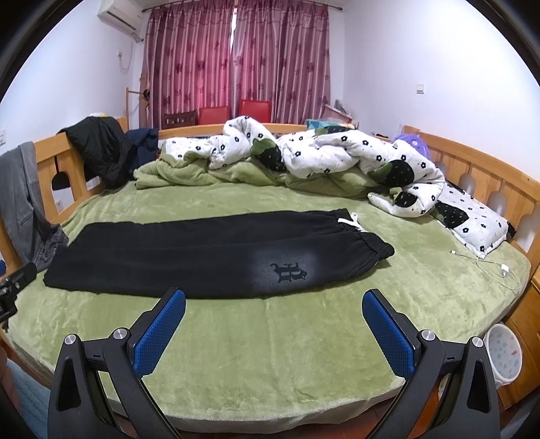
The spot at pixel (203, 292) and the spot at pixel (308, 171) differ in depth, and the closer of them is the spot at pixel (203, 292).
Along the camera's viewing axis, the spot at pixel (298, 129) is 113.7 cm out.
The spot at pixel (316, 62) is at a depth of 194.5 cm.
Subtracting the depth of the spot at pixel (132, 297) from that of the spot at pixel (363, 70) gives 131.8 cm.
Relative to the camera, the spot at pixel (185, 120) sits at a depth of 202.1 cm.
